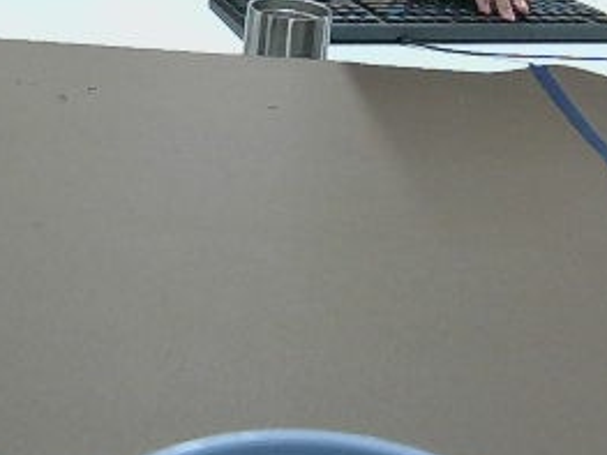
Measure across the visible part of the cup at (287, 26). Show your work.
Actual size ≈ 5.5 cm
Endpoints: (246, 25), (329, 28)
Size in the image = √((329 − 246)² + (28 − 25)²) = 83 px
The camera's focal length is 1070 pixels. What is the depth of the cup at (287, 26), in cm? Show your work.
Depth = focal length × actual size / size in the image = 1070 × 5.5 / 83 = 70.9 cm
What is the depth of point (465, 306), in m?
0.40
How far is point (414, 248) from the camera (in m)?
0.45
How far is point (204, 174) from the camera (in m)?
0.50
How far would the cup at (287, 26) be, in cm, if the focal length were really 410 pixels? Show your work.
Depth = focal length × actual size / size in the image = 410 × 5.5 / 83 = 27.2 cm
